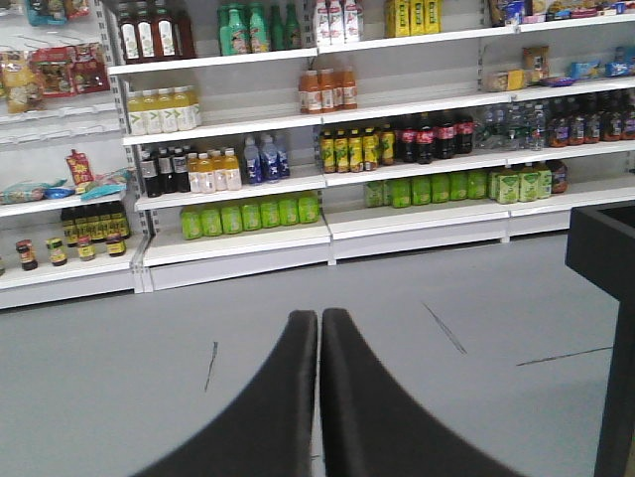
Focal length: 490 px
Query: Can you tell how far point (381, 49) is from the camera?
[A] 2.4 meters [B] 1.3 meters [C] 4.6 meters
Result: [A] 2.4 meters
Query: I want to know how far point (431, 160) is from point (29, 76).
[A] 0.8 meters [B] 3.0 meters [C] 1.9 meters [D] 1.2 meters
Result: [C] 1.9 meters
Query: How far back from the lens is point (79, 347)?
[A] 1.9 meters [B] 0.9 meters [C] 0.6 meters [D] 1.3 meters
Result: [A] 1.9 meters
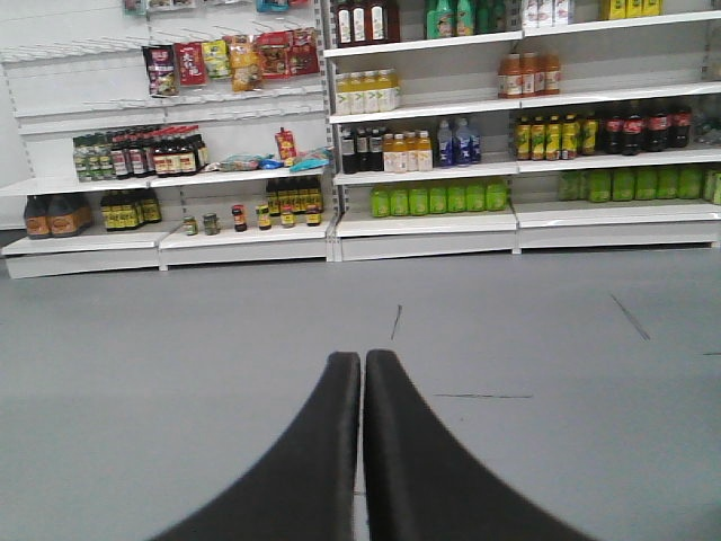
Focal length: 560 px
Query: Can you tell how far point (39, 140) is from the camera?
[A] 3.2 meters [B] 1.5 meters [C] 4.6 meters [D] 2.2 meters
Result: [A] 3.2 meters
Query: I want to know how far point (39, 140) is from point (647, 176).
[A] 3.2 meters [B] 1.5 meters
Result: [A] 3.2 meters
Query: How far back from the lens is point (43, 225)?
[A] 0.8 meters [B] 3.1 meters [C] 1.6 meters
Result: [B] 3.1 meters
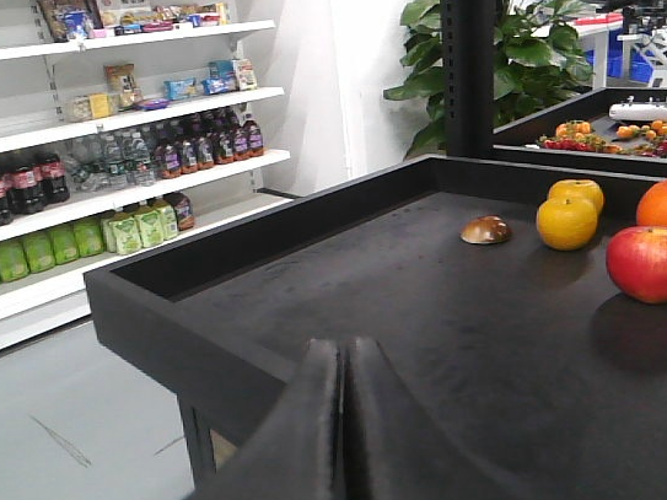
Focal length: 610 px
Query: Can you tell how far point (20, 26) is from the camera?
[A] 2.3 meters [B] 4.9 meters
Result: [A] 2.3 meters
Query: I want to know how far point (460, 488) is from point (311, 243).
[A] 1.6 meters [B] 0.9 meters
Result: [B] 0.9 meters
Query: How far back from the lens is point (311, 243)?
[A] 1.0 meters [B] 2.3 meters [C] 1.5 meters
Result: [A] 1.0 meters
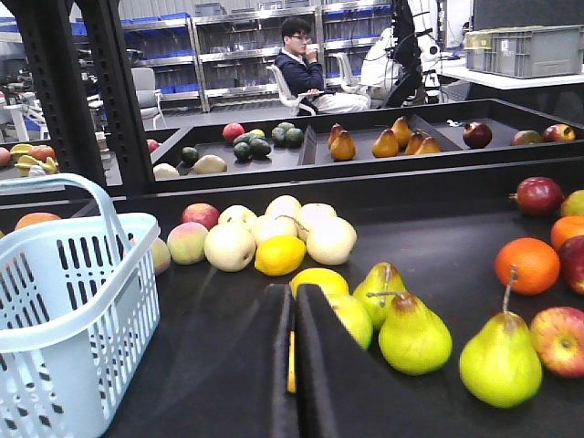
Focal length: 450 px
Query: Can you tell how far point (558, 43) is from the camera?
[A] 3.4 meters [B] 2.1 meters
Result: [B] 2.1 meters
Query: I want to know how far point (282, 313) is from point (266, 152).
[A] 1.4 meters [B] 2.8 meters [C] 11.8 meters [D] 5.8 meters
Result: [A] 1.4 meters
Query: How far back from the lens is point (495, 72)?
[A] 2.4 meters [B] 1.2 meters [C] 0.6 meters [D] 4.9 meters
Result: [A] 2.4 meters
